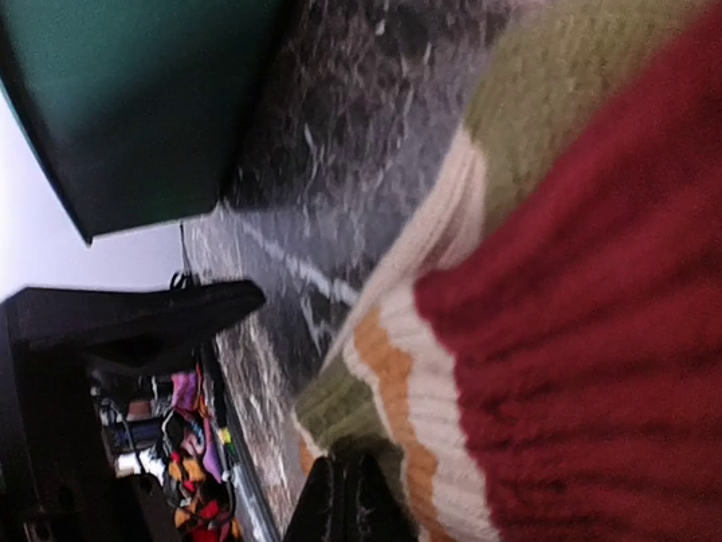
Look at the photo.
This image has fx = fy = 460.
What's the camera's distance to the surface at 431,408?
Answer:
The surface at 431,408 sits about 70 mm away.
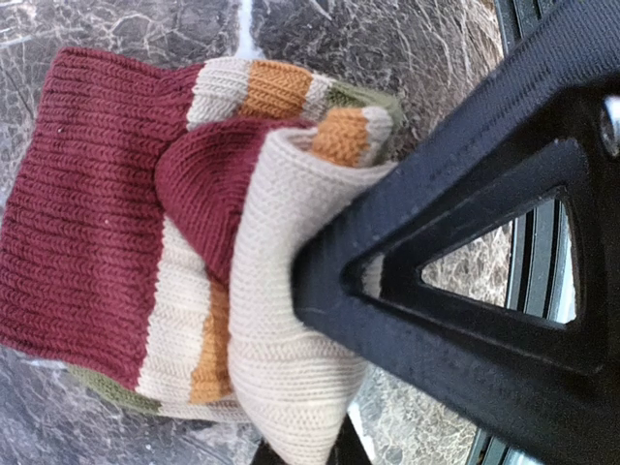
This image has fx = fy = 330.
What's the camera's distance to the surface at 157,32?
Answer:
The surface at 157,32 sits about 71 mm away.
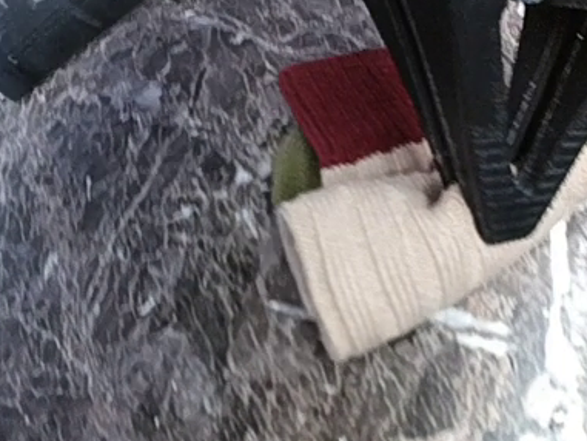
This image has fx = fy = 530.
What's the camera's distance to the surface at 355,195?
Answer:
The surface at 355,195 sits about 123 mm away.
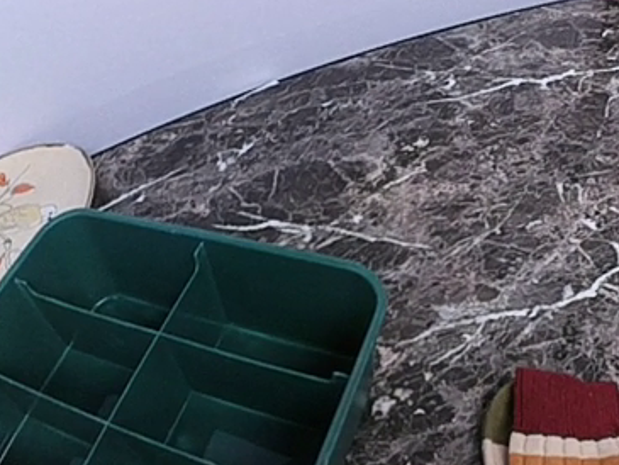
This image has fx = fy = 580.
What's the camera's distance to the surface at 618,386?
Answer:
The surface at 618,386 sits about 322 mm away.
